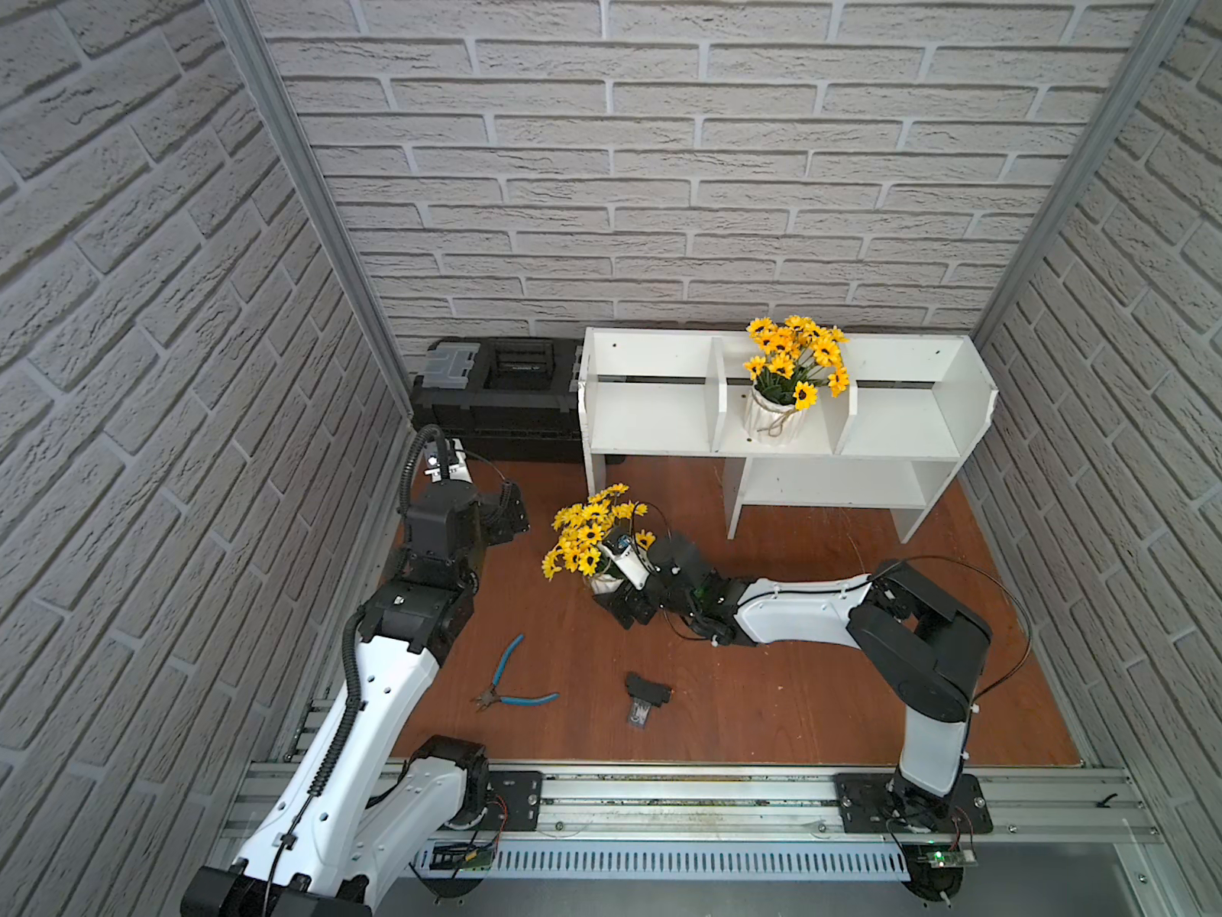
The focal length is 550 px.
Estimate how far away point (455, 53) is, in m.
0.757
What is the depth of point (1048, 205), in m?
0.900
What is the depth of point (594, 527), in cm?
79.8
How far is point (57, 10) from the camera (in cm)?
50.3
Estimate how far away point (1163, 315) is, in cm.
72.0
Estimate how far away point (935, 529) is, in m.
1.046
